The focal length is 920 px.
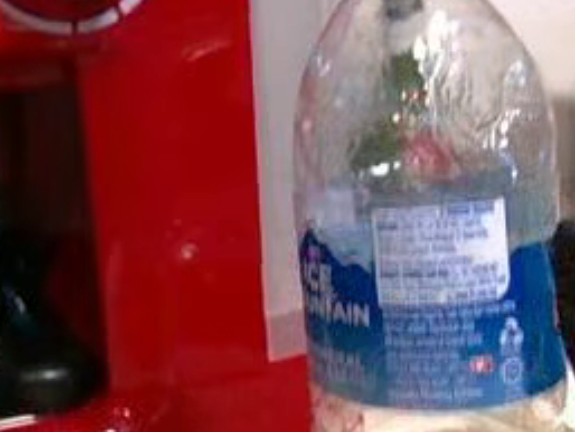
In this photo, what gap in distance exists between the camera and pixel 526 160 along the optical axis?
21.0cm

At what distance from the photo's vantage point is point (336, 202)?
0.210 m

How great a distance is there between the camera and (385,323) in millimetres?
208

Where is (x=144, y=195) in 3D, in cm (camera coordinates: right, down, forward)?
(-5.8, -0.8, 36.2)

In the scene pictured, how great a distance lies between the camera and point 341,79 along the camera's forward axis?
0.704 ft

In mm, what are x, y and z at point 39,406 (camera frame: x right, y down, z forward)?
(-104, 79, 373)

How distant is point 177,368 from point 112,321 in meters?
0.034

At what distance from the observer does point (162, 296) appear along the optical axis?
14.64 inches

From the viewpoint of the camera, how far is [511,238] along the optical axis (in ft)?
0.672

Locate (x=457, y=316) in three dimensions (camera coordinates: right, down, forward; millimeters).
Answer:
(36, 22, 205)

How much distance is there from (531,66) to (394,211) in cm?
5.1

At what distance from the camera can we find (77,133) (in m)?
0.358

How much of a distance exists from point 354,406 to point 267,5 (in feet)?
0.676

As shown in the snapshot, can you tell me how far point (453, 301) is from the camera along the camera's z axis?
0.669ft

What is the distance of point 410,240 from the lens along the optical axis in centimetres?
20.2

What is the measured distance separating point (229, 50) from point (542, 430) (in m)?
0.204

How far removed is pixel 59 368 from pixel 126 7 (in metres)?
0.153
